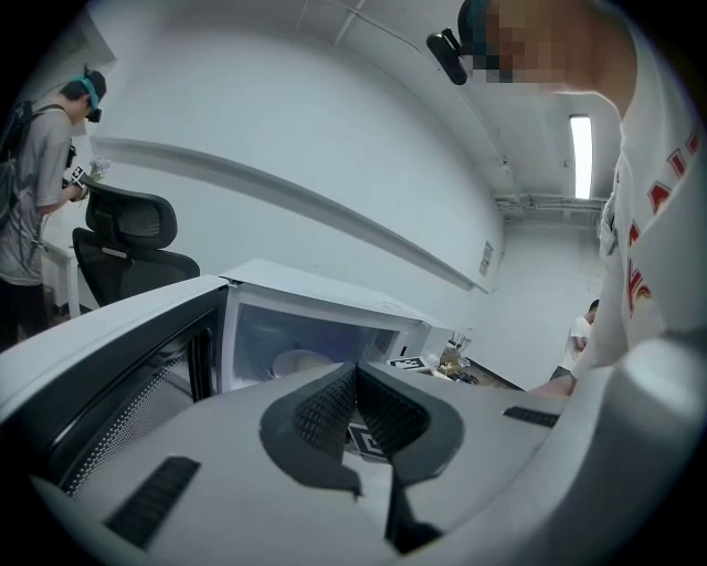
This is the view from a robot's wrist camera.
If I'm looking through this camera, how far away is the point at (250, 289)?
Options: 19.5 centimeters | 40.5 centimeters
19.5 centimeters

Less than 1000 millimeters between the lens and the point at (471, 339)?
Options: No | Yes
No

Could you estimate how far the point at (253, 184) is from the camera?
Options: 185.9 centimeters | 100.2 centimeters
100.2 centimeters

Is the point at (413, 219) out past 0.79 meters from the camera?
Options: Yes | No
Yes

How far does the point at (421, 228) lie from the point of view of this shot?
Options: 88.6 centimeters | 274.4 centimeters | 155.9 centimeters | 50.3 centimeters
155.9 centimeters

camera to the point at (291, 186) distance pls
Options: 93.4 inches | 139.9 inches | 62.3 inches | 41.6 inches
41.6 inches

